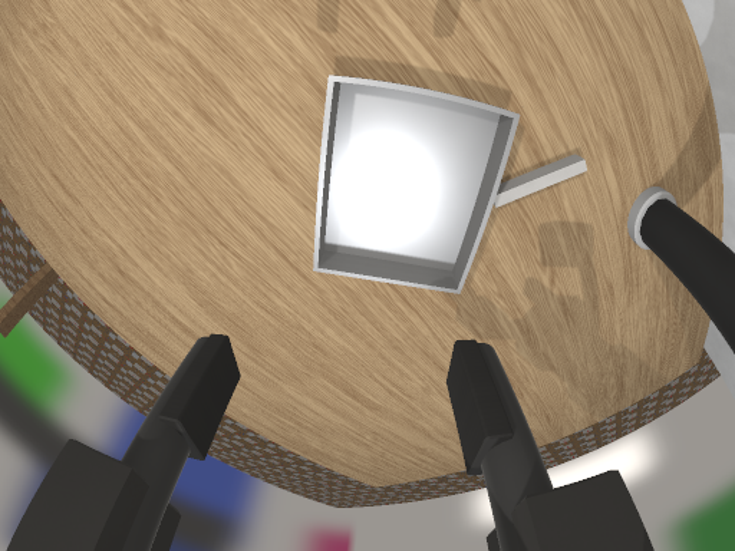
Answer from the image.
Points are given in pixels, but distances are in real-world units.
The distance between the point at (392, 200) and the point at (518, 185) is 14cm.
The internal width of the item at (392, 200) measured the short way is 16cm.
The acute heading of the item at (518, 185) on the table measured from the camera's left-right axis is 29 degrees.
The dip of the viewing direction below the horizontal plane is 54 degrees.
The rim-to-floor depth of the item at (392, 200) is 4cm.
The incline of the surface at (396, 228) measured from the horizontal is 0 degrees.
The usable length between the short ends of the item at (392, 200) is 20cm.
